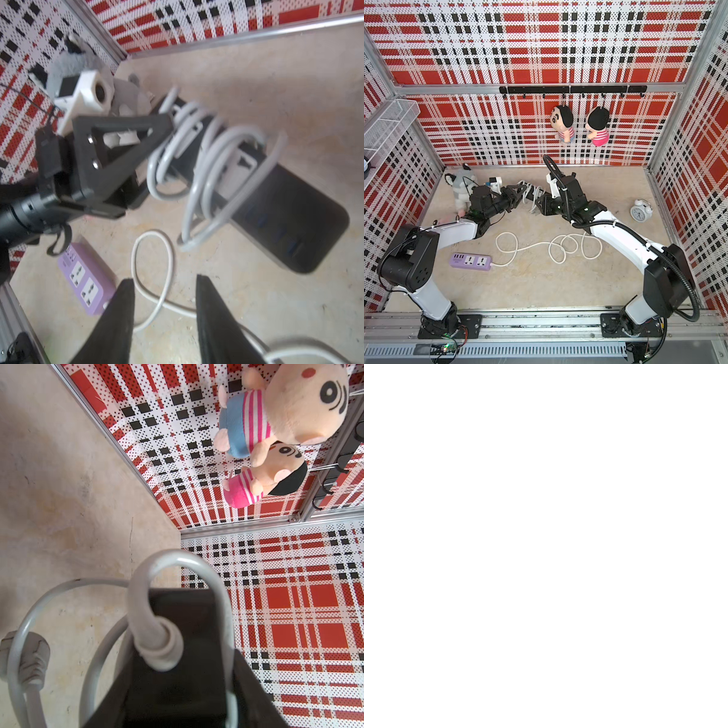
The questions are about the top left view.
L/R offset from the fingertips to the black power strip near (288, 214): 8 cm to the right.
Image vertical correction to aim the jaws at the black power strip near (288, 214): Up.
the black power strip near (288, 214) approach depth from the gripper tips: 5 cm.
